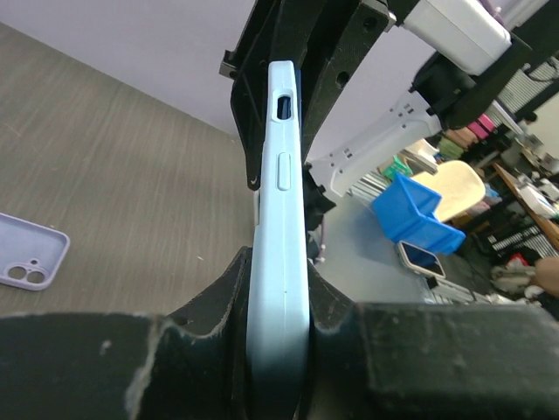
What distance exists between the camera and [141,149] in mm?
583

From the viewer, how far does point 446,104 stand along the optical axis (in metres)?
0.448

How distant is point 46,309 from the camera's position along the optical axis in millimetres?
356

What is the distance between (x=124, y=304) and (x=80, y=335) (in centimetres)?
41.9

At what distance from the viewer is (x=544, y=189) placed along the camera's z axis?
2.790 m

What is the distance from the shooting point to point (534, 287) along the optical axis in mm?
936

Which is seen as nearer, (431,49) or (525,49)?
(525,49)

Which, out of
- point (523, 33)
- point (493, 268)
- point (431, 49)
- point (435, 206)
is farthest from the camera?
point (493, 268)

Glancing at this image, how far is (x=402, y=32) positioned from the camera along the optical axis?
68.7cm

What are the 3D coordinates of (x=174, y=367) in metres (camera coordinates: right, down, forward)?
(-0.011, 0.016, 0.036)

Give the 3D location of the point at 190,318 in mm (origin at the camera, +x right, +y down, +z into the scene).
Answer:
(-19, 23, 72)

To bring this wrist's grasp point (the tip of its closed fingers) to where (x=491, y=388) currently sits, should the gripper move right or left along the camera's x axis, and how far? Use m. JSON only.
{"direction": "right", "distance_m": 0.022}

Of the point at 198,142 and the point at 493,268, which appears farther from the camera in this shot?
the point at 493,268

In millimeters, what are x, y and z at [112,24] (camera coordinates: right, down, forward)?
(-307, -343, 620)

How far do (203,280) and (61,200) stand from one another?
0.697 ft

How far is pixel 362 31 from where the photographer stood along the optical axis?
193mm

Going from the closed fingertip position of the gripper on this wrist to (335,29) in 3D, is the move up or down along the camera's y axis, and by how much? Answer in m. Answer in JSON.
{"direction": "up", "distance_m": 0.126}

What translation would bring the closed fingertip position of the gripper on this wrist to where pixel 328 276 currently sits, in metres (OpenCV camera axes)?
(0.096, 0.106, 0.507)

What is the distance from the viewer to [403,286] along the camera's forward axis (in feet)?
2.601

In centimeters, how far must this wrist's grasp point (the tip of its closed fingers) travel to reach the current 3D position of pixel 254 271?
6.8

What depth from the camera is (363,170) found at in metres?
0.517

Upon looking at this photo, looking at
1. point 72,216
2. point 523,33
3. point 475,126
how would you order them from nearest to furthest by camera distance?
point 72,216 < point 523,33 < point 475,126

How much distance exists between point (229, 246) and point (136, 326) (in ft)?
1.754

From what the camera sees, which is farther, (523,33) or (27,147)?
(523,33)

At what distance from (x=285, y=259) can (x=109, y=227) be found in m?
0.441

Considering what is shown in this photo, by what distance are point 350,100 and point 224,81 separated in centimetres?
28.9

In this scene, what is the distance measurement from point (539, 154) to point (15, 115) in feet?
19.082
